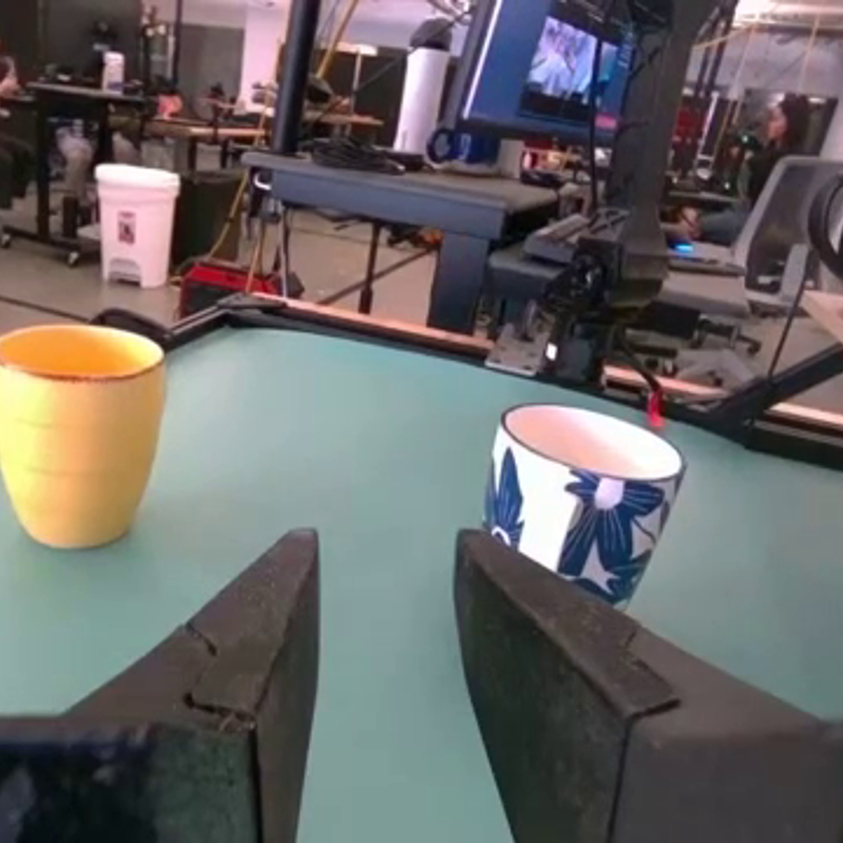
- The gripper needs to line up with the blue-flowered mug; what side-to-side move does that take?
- right 9.8 centimeters
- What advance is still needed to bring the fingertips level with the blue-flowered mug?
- 18.7 centimeters
